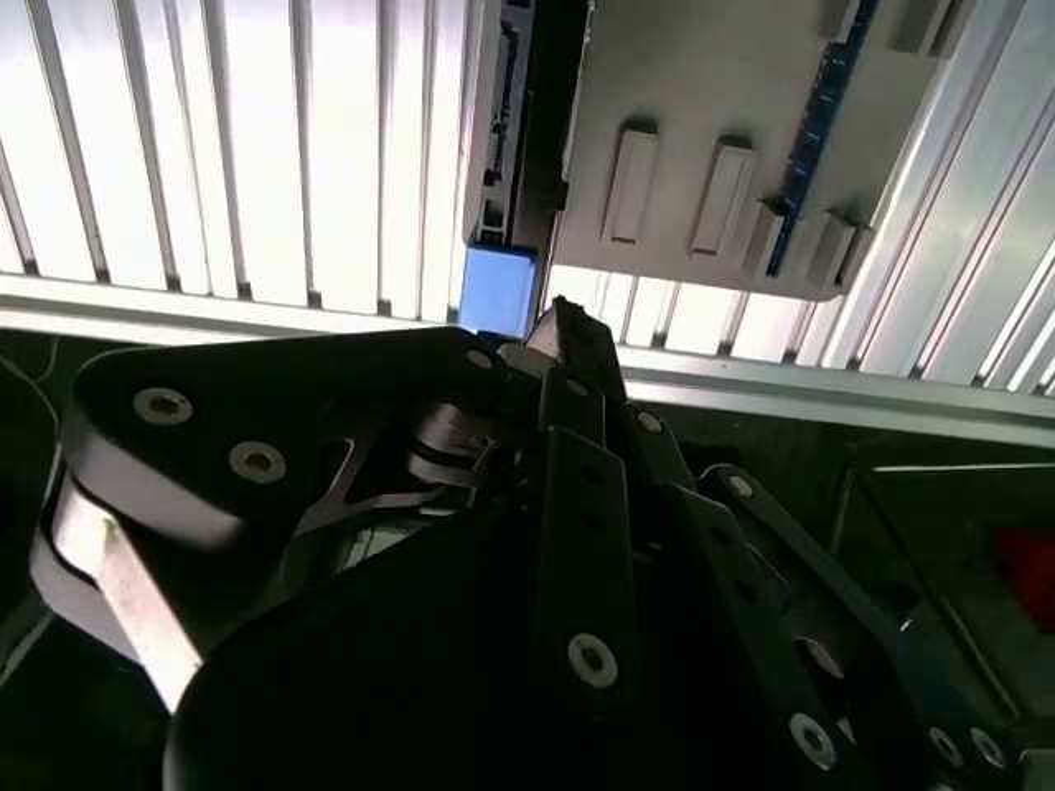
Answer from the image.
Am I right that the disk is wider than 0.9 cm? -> Yes
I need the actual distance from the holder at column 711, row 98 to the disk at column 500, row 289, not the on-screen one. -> 17.7 cm
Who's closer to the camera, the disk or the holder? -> The disk
